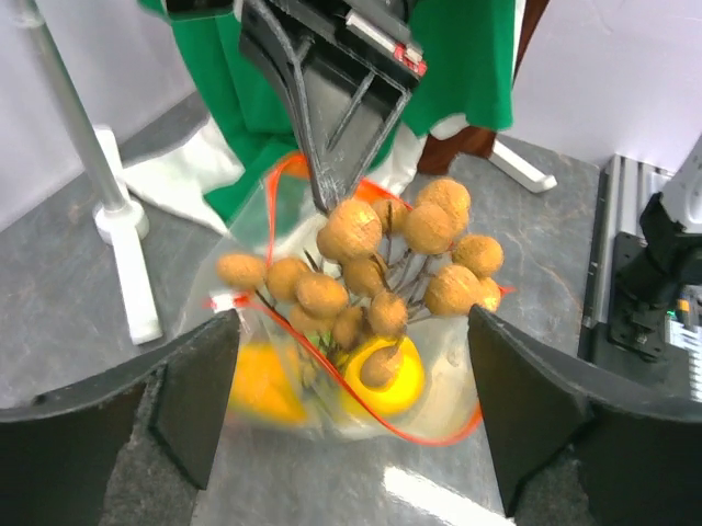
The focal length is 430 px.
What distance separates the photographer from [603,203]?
0.68 metres

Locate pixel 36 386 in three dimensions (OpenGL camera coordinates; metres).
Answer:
(-0.317, -0.120, -0.420)

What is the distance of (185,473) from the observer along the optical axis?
0.10 m

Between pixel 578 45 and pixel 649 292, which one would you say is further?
pixel 578 45

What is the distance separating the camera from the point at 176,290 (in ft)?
1.65

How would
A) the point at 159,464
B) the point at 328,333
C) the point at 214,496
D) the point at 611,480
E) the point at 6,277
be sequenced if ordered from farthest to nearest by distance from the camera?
the point at 6,277 → the point at 214,496 → the point at 328,333 → the point at 159,464 → the point at 611,480

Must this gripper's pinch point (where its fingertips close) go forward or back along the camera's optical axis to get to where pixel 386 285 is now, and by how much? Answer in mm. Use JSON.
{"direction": "forward", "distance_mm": 63}

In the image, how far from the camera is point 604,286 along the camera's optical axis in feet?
1.85

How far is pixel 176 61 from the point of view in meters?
0.71

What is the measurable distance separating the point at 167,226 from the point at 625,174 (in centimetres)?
73.1

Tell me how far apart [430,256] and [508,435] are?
11.0 centimetres

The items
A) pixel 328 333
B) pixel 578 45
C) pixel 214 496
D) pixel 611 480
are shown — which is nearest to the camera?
pixel 611 480

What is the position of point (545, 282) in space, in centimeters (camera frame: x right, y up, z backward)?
(24.8, -2.3, -56.5)

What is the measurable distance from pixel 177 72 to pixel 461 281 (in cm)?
70.8

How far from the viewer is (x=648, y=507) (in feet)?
0.20

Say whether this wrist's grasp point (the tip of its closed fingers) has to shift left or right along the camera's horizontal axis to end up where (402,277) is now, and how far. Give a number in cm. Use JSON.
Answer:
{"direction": "right", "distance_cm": 2.4}

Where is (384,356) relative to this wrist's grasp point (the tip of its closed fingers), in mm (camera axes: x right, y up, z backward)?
(16, -29, -72)

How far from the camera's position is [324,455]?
408 mm

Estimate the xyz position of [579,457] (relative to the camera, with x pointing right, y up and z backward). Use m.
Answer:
(0.039, -0.034, -0.075)

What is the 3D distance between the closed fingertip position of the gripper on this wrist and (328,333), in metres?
0.07

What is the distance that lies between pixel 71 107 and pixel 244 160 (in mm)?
223

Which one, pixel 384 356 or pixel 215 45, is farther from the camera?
pixel 215 45

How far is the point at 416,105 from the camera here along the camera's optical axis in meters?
0.43

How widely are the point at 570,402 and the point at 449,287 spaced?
0.12 metres

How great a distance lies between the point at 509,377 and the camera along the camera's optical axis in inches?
4.30

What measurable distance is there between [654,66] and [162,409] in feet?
2.66
